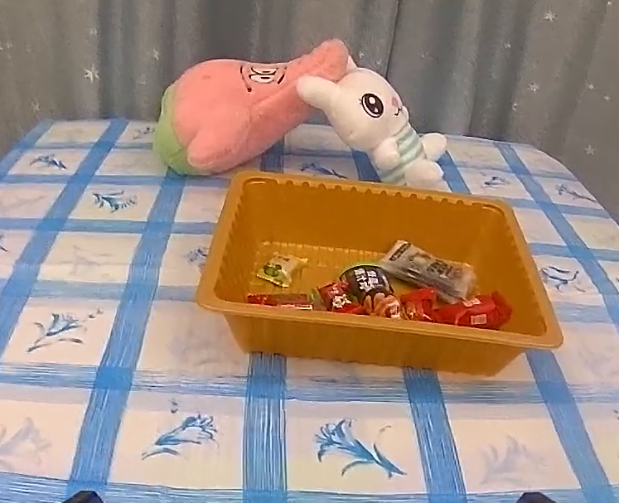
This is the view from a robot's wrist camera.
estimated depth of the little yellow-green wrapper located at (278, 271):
550 mm.
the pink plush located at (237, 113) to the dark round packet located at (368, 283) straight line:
260 mm.
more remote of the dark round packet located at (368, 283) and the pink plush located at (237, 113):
The pink plush.
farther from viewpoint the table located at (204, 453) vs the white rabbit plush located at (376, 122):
The white rabbit plush.
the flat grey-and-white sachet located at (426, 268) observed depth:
553 mm.
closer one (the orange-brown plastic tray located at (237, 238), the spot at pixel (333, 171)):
The orange-brown plastic tray located at (237, 238).
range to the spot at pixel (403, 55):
904 mm.
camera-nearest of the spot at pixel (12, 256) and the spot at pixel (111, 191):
The spot at pixel (12, 256).
